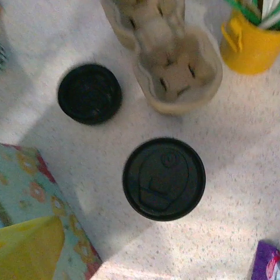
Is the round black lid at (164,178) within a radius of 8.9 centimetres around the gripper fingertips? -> No.
